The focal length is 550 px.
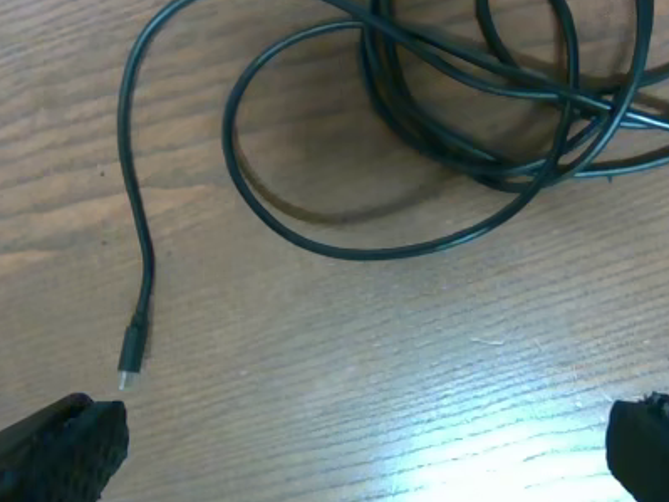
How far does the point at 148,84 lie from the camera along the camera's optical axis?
26.4 cm

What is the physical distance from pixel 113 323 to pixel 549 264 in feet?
0.660

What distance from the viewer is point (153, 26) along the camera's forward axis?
0.262m

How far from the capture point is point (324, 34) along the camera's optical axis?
24.7 cm

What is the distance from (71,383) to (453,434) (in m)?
0.181

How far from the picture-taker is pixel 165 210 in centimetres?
26.1

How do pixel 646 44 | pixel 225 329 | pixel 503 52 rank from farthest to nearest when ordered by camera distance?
pixel 225 329
pixel 503 52
pixel 646 44

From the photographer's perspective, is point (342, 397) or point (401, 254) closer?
point (401, 254)

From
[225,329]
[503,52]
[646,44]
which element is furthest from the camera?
[225,329]

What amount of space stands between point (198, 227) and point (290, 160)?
53 mm

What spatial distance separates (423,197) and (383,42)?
0.235 feet

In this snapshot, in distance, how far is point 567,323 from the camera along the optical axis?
0.733 ft

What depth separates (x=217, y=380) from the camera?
0.833 ft

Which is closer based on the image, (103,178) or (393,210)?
(393,210)

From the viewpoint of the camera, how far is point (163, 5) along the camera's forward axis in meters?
0.264

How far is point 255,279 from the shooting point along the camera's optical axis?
25.1 cm

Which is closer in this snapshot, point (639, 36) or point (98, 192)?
point (639, 36)

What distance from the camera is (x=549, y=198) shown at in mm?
226

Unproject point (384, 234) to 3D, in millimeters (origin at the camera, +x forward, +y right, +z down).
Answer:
(239, 23, -7)

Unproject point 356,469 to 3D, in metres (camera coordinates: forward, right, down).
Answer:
(0.240, 0.010, 0.095)

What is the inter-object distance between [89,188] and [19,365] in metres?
0.093

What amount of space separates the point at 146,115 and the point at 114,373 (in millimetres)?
123

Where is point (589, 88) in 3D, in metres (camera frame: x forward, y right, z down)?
(0.222, 0.109, -0.069)
